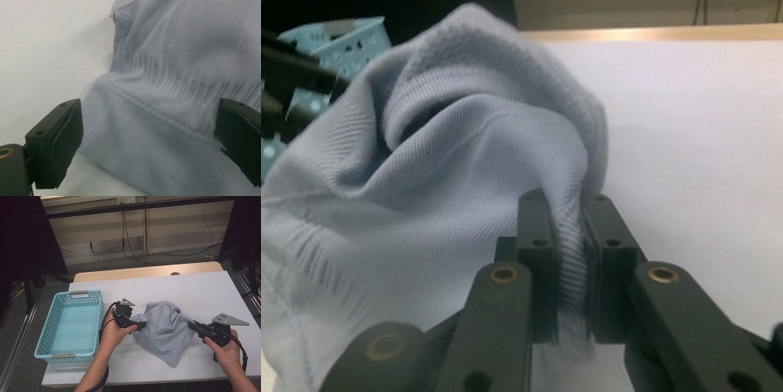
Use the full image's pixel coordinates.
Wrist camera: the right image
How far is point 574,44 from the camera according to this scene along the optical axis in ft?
1.389

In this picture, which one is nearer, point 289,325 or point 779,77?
point 289,325

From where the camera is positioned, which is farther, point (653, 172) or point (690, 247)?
point (653, 172)

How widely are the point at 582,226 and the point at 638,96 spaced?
0.240m

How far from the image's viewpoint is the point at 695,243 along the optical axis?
17.5cm

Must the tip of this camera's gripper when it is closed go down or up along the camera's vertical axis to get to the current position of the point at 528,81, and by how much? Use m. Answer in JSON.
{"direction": "up", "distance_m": 0.048}

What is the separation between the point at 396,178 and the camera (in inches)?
4.96

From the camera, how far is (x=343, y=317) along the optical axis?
11.6cm

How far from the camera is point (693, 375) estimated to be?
47 mm

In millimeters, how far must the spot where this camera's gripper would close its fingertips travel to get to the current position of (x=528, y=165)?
19

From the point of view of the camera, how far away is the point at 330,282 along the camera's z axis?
0.120 meters

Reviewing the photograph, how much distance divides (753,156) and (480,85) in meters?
0.178

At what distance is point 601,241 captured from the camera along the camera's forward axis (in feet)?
0.256

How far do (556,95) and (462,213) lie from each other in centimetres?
5.3

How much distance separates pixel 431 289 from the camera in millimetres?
122

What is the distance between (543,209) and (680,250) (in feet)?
0.364

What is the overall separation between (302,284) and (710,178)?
0.682 feet

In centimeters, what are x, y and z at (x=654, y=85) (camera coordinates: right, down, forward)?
(11.6, -9.6, 30.4)

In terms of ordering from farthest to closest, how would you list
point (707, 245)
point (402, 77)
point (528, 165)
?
point (707, 245), point (402, 77), point (528, 165)

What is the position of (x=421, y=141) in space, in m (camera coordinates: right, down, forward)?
(-0.033, -0.018, 0.119)

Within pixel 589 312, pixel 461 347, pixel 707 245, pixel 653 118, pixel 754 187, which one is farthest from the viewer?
pixel 653 118

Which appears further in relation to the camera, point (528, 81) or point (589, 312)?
point (528, 81)

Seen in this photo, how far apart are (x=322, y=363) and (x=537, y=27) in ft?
5.802

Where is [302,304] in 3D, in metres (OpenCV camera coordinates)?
(-0.073, 0.036, 0.118)

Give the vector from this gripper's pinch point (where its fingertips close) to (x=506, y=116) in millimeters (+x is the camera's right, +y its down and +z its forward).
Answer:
(-16, -33, 6)

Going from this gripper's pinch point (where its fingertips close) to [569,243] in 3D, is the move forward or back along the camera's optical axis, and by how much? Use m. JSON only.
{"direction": "back", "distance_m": 0.025}

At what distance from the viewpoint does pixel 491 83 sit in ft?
0.421
